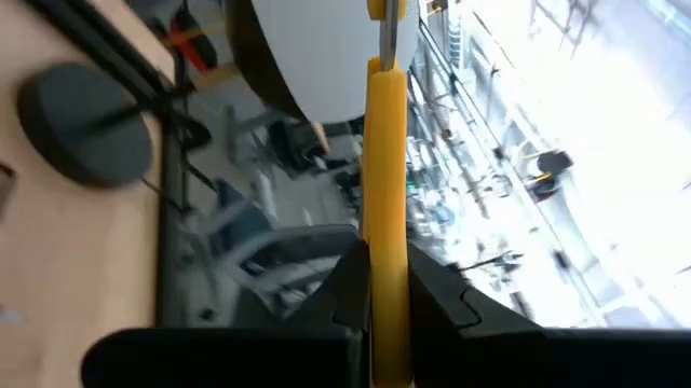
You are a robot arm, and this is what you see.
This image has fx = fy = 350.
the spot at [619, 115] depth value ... 2937 mm
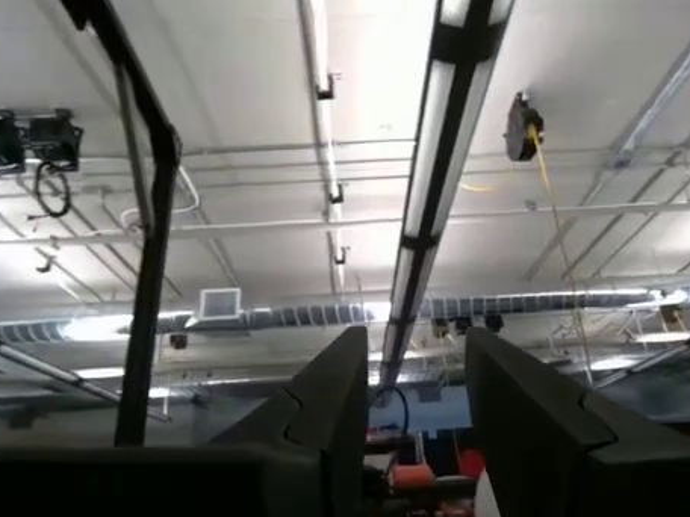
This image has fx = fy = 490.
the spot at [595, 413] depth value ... 64 mm
